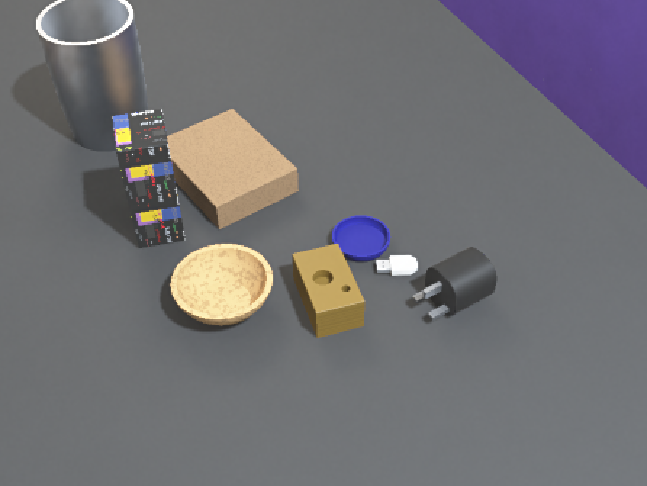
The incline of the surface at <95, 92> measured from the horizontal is 88 degrees.
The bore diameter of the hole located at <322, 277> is 0.017 meters.
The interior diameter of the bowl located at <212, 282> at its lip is 0.075 meters.
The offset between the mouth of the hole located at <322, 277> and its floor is 0.009 meters.
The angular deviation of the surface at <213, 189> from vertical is 89 degrees.
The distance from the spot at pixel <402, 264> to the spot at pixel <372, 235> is 0.051 meters.
